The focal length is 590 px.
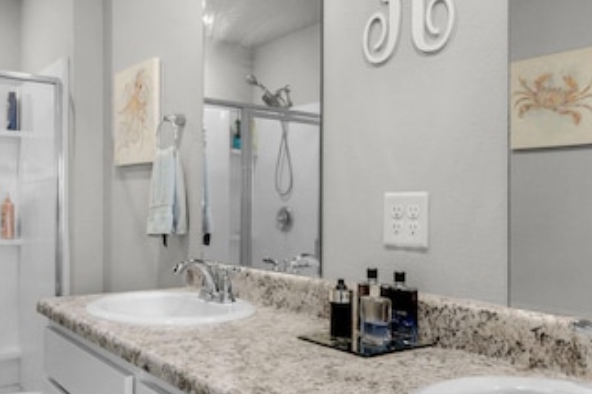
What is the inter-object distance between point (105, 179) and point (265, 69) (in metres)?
1.32

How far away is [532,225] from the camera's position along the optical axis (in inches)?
46.1

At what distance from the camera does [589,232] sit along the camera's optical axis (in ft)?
3.54

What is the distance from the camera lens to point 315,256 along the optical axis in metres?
1.63

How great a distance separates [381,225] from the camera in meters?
1.46

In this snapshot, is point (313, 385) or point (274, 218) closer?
point (313, 385)

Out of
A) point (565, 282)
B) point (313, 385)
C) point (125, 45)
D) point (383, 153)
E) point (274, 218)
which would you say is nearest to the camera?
point (313, 385)

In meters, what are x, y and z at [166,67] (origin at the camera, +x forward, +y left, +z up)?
(2.31, 0.52, 0.51)

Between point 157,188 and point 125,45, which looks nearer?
point 157,188

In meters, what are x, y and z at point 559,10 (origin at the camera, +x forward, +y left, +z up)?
(1.15, -0.47, 0.33)

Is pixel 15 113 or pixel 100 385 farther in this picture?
pixel 15 113

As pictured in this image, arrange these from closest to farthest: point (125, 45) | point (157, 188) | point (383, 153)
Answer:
point (383, 153), point (157, 188), point (125, 45)

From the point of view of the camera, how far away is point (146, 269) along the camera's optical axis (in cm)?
242

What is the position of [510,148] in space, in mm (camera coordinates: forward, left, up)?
(1217, -411, 92)

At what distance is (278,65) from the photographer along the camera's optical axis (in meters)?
1.76

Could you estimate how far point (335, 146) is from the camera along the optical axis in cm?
158

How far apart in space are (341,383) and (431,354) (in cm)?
30

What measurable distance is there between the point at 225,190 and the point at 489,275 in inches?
39.8

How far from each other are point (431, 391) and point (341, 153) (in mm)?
795

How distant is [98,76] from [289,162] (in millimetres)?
1498

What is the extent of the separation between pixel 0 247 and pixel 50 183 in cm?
40

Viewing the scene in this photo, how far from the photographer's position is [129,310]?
1.81 meters

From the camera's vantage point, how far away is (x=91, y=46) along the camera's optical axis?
9.10ft
